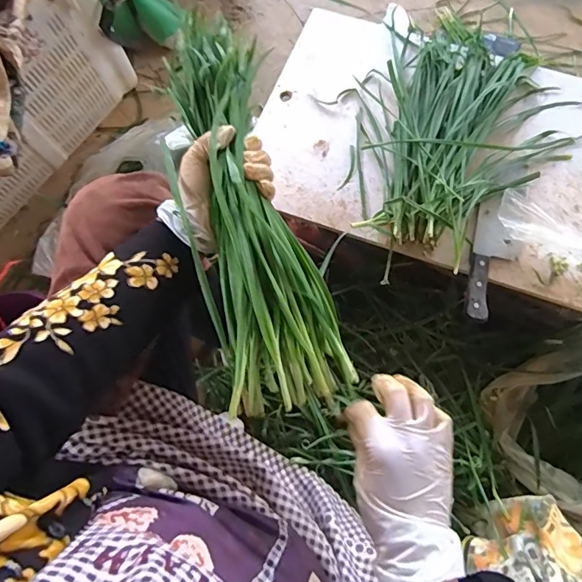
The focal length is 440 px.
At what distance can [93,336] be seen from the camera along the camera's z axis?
1.347 ft

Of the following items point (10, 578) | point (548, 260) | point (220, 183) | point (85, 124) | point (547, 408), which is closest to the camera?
point (10, 578)

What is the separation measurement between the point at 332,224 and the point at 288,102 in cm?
23.6

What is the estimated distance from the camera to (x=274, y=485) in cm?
49.2

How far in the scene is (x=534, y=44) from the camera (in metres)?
1.06

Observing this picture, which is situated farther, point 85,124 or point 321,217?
point 85,124

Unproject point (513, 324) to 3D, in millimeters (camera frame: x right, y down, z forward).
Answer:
(370, 54, 707)

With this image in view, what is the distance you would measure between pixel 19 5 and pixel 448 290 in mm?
847

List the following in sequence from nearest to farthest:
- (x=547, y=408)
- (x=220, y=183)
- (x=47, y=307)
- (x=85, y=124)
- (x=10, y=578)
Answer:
(x=10, y=578)
(x=47, y=307)
(x=220, y=183)
(x=547, y=408)
(x=85, y=124)

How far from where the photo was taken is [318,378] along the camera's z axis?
0.43m

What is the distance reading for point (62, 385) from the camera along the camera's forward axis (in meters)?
0.40

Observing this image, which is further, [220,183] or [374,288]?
[374,288]

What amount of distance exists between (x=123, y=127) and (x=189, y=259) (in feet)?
2.68

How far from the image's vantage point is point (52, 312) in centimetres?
40.7

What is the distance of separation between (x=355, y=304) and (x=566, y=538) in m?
0.42

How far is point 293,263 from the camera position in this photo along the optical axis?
0.43m

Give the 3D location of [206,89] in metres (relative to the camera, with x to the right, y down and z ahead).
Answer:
(-0.091, -0.222, 0.479)

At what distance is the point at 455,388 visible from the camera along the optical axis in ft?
2.22

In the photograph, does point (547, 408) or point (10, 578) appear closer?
point (10, 578)

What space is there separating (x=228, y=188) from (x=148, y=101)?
0.83 meters

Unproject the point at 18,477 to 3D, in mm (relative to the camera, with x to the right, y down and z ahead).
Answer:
(-184, 125, 336)

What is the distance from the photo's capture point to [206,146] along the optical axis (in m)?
0.45

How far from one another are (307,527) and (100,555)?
24.2 centimetres
